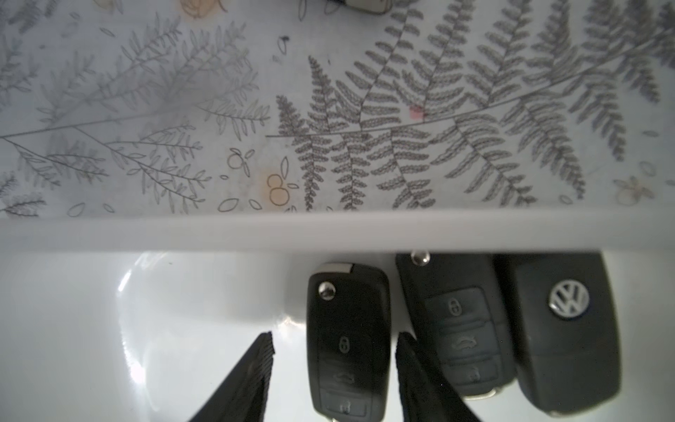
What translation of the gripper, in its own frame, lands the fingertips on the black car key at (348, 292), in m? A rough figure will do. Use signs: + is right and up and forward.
0.00, 0.02, 0.00
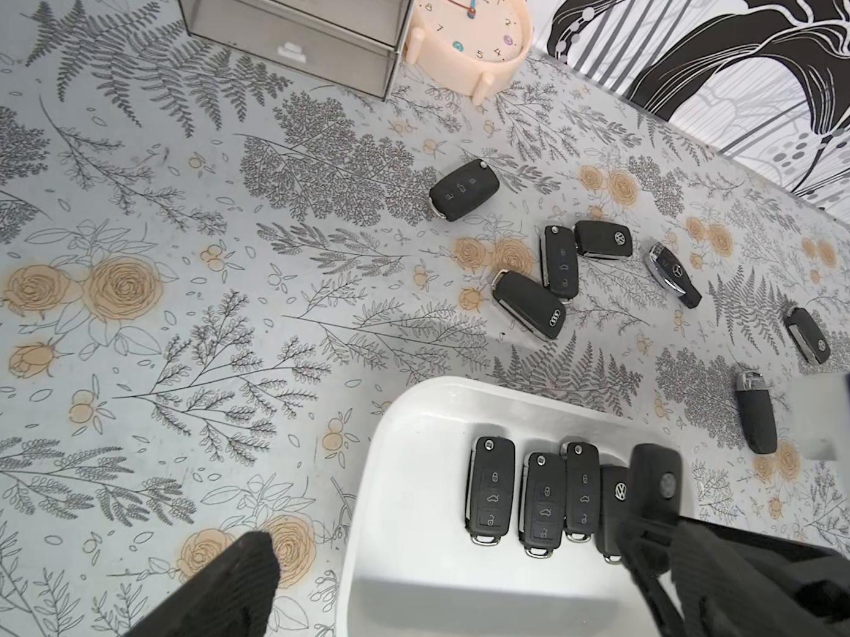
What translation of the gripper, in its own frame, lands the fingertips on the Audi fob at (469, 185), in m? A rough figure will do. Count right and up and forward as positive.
0.00, 0.02, 0.30
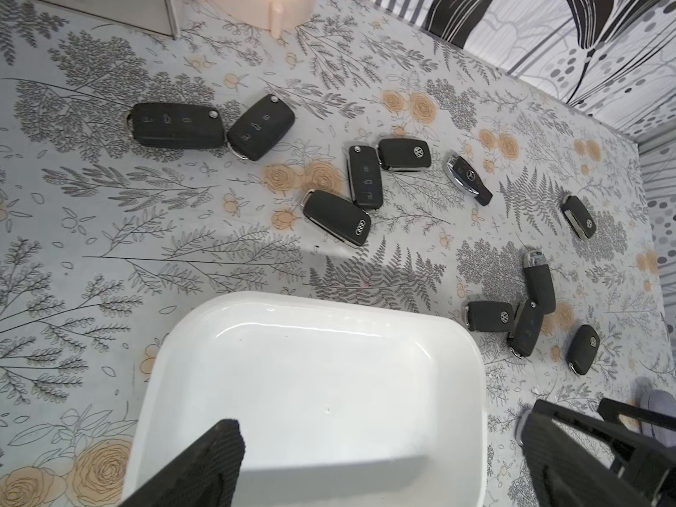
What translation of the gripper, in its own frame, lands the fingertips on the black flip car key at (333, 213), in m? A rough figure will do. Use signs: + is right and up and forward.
-0.04, 0.00, 0.21
